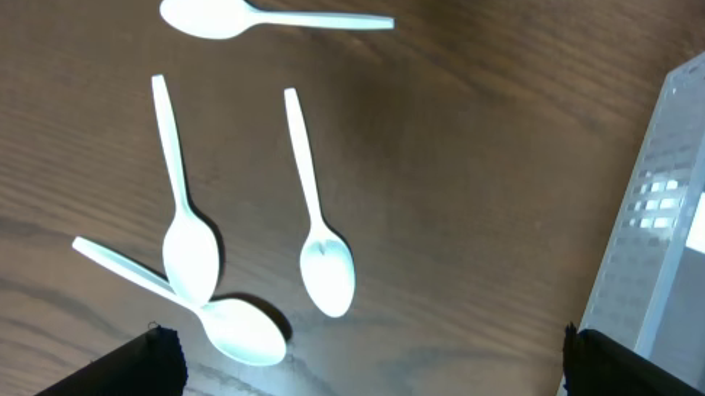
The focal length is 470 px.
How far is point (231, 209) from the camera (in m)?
0.341
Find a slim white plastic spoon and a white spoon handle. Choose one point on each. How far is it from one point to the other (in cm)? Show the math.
Slim white plastic spoon: at (241, 331), depth ≈ 32.8 cm
White spoon handle: at (160, 93), depth ≈ 34.4 cm
Gap in the image plane ≈ 18.1 cm
Depth gap = 34.4 - 32.8 = 1.6 cm
Straight-line distance = sqrt(gap in the image plane^2 + depth gap^2) = sqrt(18.1^2 + 1.6^2) = 18.2 cm
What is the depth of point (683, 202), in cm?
28.1
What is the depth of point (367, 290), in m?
0.344
